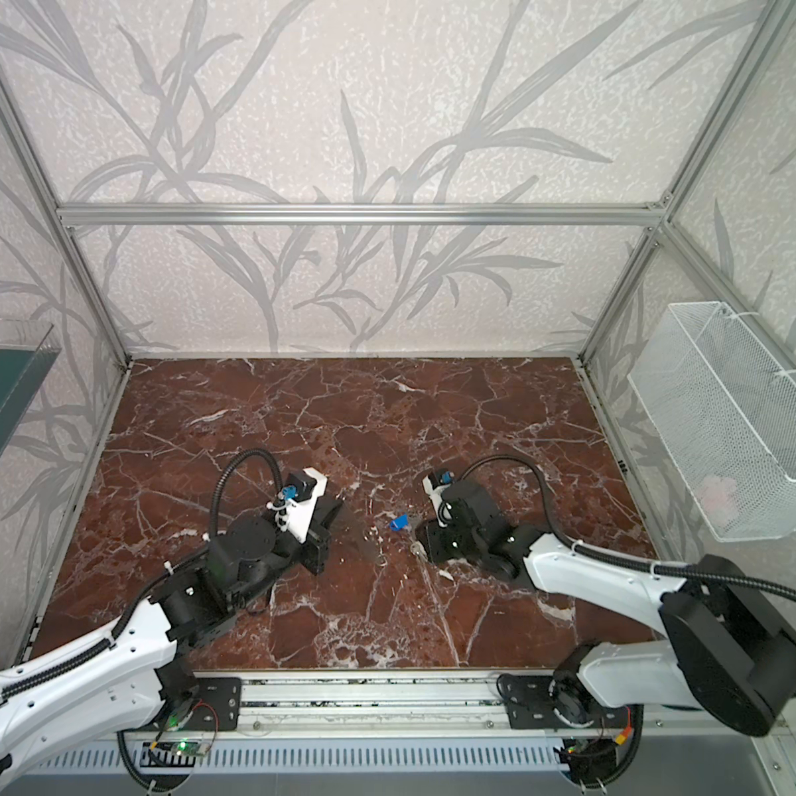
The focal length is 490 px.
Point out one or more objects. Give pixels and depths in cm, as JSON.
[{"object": "small circuit board", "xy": [180, 747], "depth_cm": 72.0}, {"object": "white wire mesh basket", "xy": [767, 473], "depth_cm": 62.0}, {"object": "pink object in basket", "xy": [716, 491], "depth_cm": 75.6}, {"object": "aluminium base rail", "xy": [449, 702], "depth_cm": 77.0}]
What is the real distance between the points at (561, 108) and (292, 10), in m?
0.475
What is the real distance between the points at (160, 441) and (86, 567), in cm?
28.9
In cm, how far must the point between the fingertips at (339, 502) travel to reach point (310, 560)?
10.7
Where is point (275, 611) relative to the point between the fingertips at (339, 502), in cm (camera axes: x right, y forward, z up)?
-11.0, 11.2, -21.2
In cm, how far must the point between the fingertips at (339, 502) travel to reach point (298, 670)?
30.0
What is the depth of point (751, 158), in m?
0.800
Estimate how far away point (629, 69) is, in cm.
79.9
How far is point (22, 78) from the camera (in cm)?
79.3
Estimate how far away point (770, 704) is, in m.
0.419
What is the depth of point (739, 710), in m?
0.424
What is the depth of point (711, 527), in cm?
73.9
